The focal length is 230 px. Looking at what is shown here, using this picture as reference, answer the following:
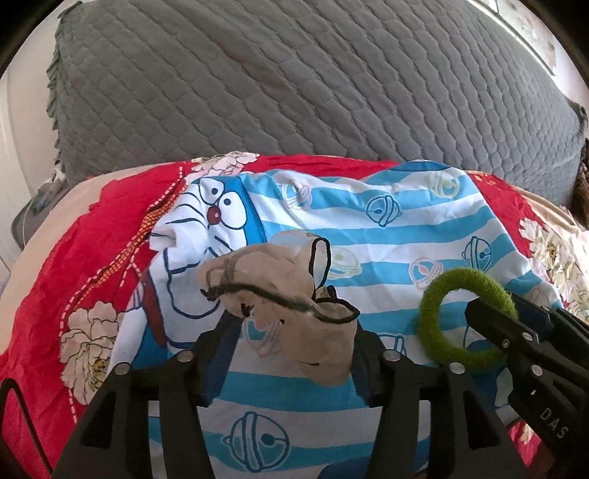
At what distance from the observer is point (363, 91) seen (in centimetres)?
32.8

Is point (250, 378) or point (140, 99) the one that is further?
point (140, 99)

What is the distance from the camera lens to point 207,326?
0.486 ft

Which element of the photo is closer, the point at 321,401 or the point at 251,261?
the point at 251,261

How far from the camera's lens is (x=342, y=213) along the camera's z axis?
0.681 feet

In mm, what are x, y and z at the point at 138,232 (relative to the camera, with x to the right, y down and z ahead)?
(-157, -21, 197)

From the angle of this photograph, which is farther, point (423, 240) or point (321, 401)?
point (423, 240)

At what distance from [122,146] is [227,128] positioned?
245 mm

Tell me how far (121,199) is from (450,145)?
2.082ft

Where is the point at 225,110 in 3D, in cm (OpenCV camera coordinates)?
(-11.9, -25.8, 34.5)

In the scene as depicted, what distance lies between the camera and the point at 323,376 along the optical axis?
0.324 ft

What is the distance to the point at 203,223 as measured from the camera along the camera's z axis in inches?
6.90

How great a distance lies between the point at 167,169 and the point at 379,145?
1.259 ft

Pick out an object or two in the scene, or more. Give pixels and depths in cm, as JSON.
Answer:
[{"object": "large grey quilted pillow", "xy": [295, 81], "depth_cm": 31.8}, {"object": "blue-and-white striped cartoon cloth", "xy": [368, 236], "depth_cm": 20.4}]

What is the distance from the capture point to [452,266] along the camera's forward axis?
174 mm

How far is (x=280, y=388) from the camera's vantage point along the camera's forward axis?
0.12m

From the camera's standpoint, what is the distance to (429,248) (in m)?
0.19

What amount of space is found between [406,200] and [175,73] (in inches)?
17.38
